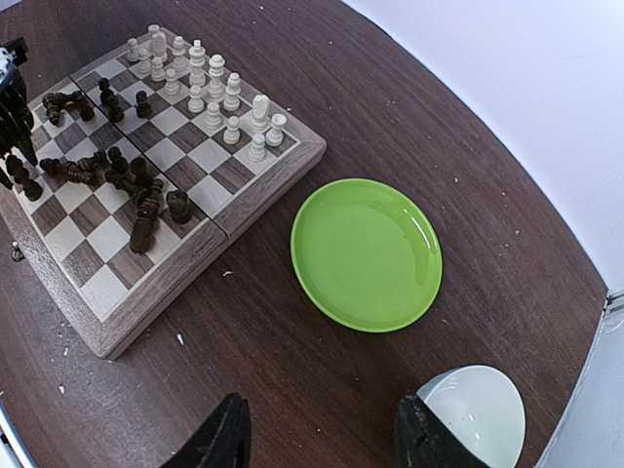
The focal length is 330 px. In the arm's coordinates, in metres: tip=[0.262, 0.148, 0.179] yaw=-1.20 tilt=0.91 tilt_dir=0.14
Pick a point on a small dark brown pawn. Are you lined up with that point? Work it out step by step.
Small dark brown pawn: pixel (143, 107)
Where the gripper would land if lowered vertically: (262, 394)
Gap right in the image ≈ -0.138 m
Gap up in the image ≈ 0.242 m
Image right, in the arm's axes = (cos(yaw), sin(yaw)) = (cos(-1.20), sin(-1.20)) = (0.362, -0.932)
Image up, in the arm's axes = (-sin(yaw), cos(yaw)) = (0.932, 0.362)
Move = gap right × image right + gap up × image up = -0.138 × (0.362, -0.932) + 0.242 × (0.932, 0.362) = (0.176, 0.216) m
Goal = tip + move = (0.262, 0.148) + (0.176, 0.216) = (0.438, 0.364) m
Length of the move = √(0.176² + 0.216²) = 0.279 m
Lined up (within 0.02 m)? 0.279 ≥ 0.02, so no
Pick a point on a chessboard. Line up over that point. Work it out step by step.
Chessboard: pixel (109, 290)
Where the gripper would land if lowered vertically: (262, 394)
Gap right in the image ≈ -0.125 m
Gap up in the image ≈ 0.067 m
Image right, in the arm's axes = (cos(yaw), sin(yaw)) = (cos(-1.20), sin(-1.20)) = (0.362, -0.932)
Image up, in the arm's axes = (-sin(yaw), cos(yaw)) = (0.932, 0.362)
Move = gap right × image right + gap up × image up = -0.125 × (0.362, -0.932) + 0.067 × (0.932, 0.362) = (0.017, 0.141) m
Goal = tip + move = (0.262, 0.148) + (0.017, 0.141) = (0.279, 0.289) m
Length of the move = √(0.017² + 0.141²) = 0.142 m
Already lined up (within 0.02 m)? 0.142 ≥ 0.02, so no
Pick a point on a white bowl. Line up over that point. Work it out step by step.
White bowl: pixel (475, 400)
Where the gripper would land if lowered vertically: (262, 394)
Gap right in the image ≈ 0.171 m
Gap up in the image ≈ -0.017 m
Image right, in the arm's axes = (cos(yaw), sin(yaw)) = (cos(-1.20), sin(-1.20)) = (0.362, -0.932)
Image up, in the arm's axes = (-sin(yaw), cos(yaw)) = (0.932, 0.362)
Move = gap right × image right + gap up × image up = 0.171 × (0.362, -0.932) + (-0.017) × (0.932, 0.362) = (0.046, -0.166) m
Goal = tip + move = (0.262, 0.148) + (0.046, -0.166) = (0.308, -0.018) m
Length of the move = √(0.046² + (-0.166)²) = 0.172 m
Already lined up (within 0.02 m)? 0.172 ≥ 0.02, so no
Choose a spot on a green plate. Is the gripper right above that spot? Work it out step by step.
Green plate: pixel (365, 249)
Where the gripper would land if lowered vertically: (262, 394)
Gap right in the image ≈ 0.091 m
Gap up in the image ≈ 0.132 m
Image right, in the arm's axes = (cos(yaw), sin(yaw)) = (cos(-1.20), sin(-1.20)) = (0.362, -0.932)
Image up, in the arm's axes = (-sin(yaw), cos(yaw)) = (0.932, 0.362)
Move = gap right × image right + gap up × image up = 0.091 × (0.362, -0.932) + 0.132 × (0.932, 0.362) = (0.156, -0.037) m
Goal = tip + move = (0.262, 0.148) + (0.156, -0.037) = (0.418, 0.111) m
Length of the move = √(0.156² + (-0.037)²) = 0.160 m
Lined up (within 0.02 m)? 0.160 ≥ 0.02, so no
